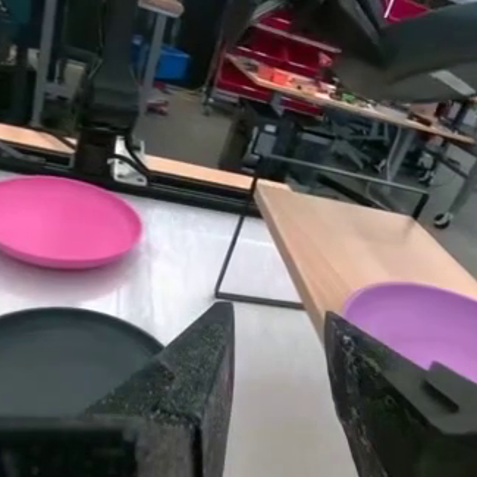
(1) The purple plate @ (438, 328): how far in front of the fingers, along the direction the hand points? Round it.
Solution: I'd say 19 centimeters.
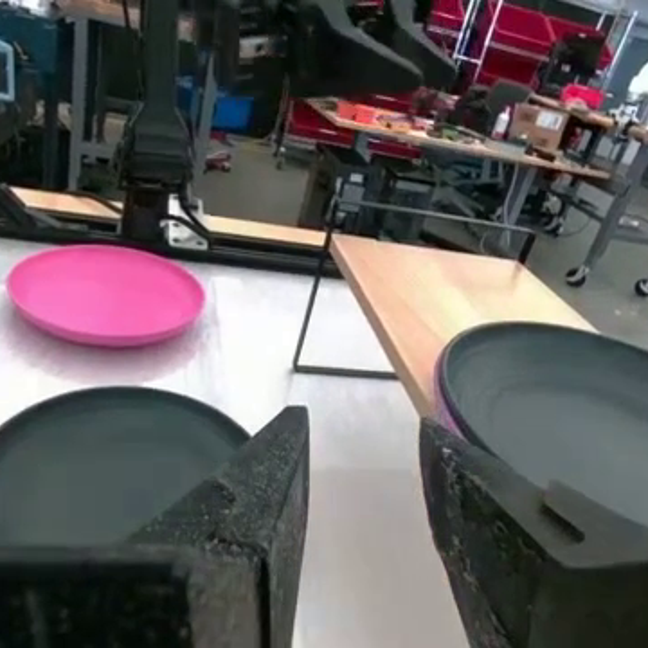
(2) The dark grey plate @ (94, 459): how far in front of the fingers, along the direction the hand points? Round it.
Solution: I'd say 25 centimeters.
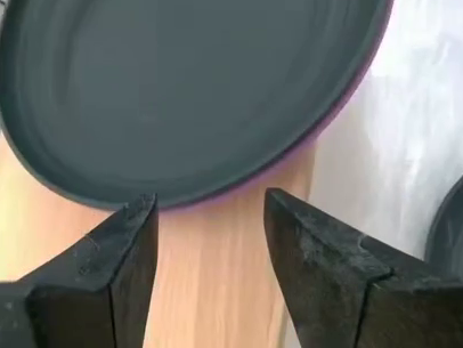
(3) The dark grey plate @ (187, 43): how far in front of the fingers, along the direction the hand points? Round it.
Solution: I'd say 11 centimeters.
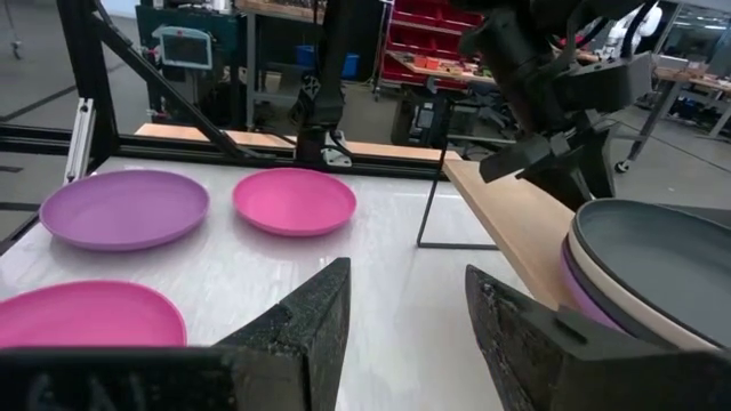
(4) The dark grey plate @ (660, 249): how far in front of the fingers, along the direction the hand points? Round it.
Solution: I'd say 17 centimeters.
